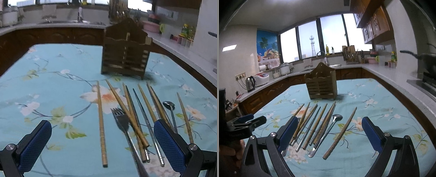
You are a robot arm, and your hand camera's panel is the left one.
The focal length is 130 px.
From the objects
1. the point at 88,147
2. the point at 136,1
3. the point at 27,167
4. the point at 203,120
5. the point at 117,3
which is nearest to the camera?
the point at 27,167

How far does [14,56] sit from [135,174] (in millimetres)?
1596

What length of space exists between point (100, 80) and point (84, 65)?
0.115 m

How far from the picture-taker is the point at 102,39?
1326 mm

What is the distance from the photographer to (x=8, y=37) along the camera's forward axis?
0.967 meters

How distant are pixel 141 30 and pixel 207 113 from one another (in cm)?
33.9

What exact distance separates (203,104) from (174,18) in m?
1.523

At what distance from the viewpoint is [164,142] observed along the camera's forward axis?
0.282ft

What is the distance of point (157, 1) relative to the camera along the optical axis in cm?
135.4

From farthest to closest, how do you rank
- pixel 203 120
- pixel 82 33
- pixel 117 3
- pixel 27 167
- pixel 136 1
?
pixel 136 1 > pixel 117 3 > pixel 82 33 > pixel 203 120 > pixel 27 167

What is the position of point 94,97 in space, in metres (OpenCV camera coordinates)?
(-0.033, 0.020, 0.296)

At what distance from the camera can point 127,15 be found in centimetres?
152.4

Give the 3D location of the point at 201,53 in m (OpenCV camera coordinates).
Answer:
(0.740, -0.266, 0.768)

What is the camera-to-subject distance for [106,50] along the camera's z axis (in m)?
0.363

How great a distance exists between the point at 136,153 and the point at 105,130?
0.226ft

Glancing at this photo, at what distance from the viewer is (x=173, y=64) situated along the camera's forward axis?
2.006 ft

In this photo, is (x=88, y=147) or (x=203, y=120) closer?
(x=88, y=147)

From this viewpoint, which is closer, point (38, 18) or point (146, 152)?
point (146, 152)

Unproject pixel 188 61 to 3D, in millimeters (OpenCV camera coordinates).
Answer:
(438, -144, 581)

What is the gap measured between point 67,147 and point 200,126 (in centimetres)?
30.0

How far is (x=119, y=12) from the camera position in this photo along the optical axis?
58.31 inches

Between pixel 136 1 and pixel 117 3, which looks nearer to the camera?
pixel 117 3

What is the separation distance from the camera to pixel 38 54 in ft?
1.585
